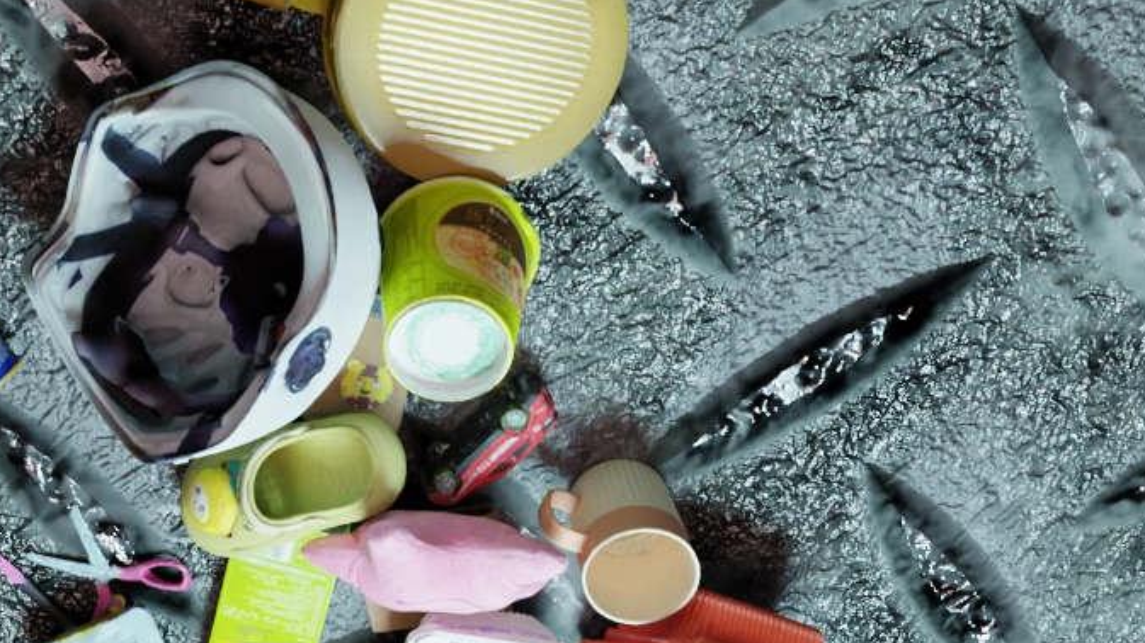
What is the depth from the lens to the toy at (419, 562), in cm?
114.6
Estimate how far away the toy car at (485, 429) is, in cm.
114.8
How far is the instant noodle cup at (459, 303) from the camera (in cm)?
100.3
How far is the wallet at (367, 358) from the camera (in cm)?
112.4
